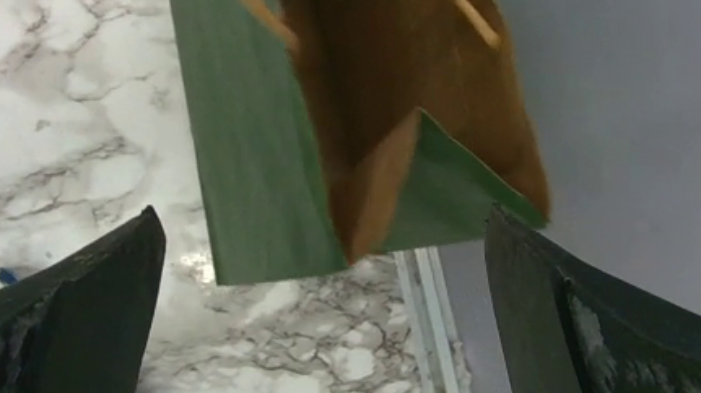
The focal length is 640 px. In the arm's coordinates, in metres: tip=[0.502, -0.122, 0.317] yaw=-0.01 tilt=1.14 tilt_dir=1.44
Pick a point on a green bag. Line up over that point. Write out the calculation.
Green bag: pixel (313, 187)
Spot straight below the gripper: (261, 261)
Offset right in the picture ≈ 0.004 m
Offset up in the picture ≈ 0.015 m
Picture right, in the arm's axes = (cos(yaw), sin(yaw)) = (cos(-0.01), sin(-0.01)) = (1.000, -0.010)
Picture up, in the arm's axes = (-sin(yaw), cos(yaw)) = (0.010, 1.000)
Move = offset right × picture right + offset up × picture up = 0.004 × (1.000, -0.010) + 0.015 × (0.010, 1.000) = (0.004, 0.015) m
New position = tip + move = (0.502, -0.122) + (0.004, 0.015) = (0.506, -0.107) m
Distance to move = √(0.004² + 0.015²) = 0.016 m
Lined up already (within 0.02 m)? 0.016 < 0.02, so yes
